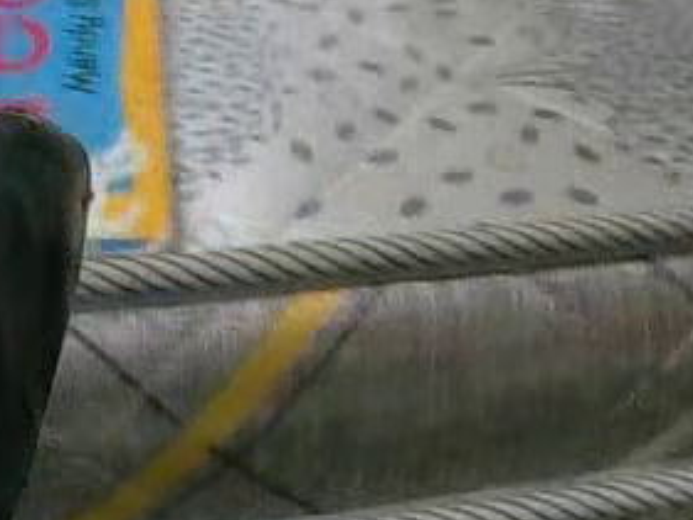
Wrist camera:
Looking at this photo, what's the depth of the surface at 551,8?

approx. 33.7 cm

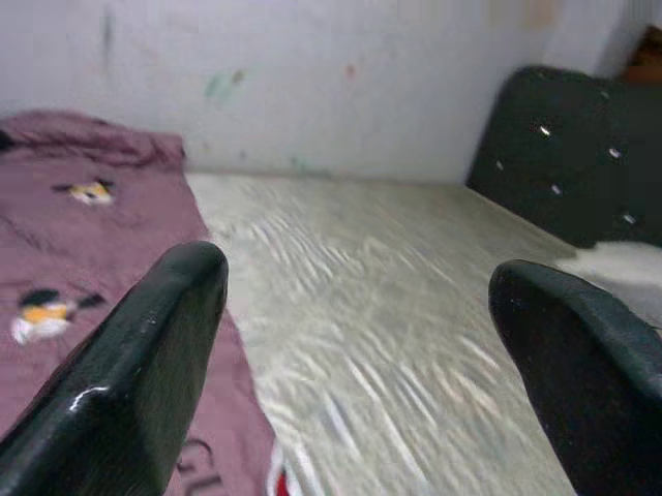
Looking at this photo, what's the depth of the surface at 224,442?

approx. 51.1 cm

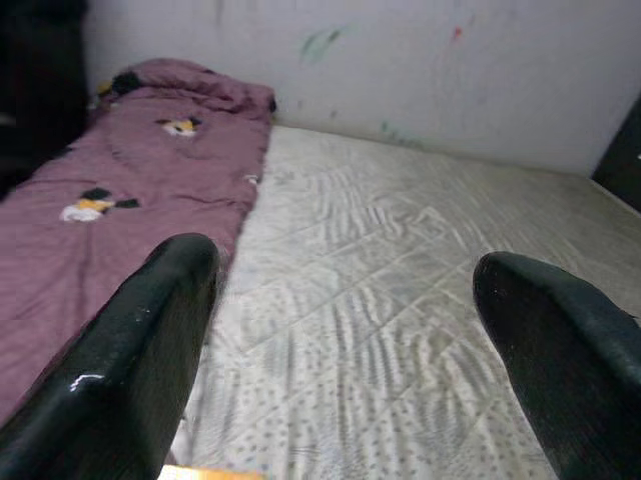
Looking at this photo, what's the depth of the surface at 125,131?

approx. 102.3 cm

